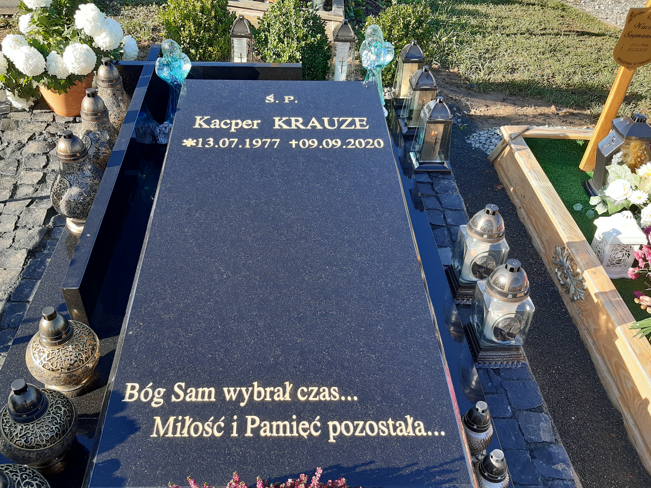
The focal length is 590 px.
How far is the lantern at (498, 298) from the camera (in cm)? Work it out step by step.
Opposite edges: (508, 259), (508, 347)
Actual size: about 24.1 cm
Size in the image = 347 - 259 = 88 px
Depth = focal length * actual size / size in the image = 590 * 24.1 / 88 = 161.6 cm
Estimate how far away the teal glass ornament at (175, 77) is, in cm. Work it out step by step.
Opposite edges: (183, 52), (166, 121)
Actual size: about 33.5 cm
Size in the image = sqrt((183 - 166)^2 + (121 - 52)^2) = 71 px
Depth = focal length * actual size / size in the image = 590 * 33.5 / 71 = 278.4 cm
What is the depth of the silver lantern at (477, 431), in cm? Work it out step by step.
Opposite edges: (483, 401), (474, 463)
Actual size: about 15.7 cm
Size in the image = sqrt((483 - 474)^2 + (463 - 401)^2) = 63 px
Depth = focal length * actual size / size in the image = 590 * 15.7 / 63 = 147.0 cm
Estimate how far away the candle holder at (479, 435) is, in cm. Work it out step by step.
Opposite edges: (481, 400), (474, 463)
Actual size: about 15.7 cm
Size in the image = sqrt((481 - 474)^2 + (463 - 400)^2) = 63 px
Depth = focal length * actual size / size in the image = 590 * 15.7 / 63 = 147.0 cm
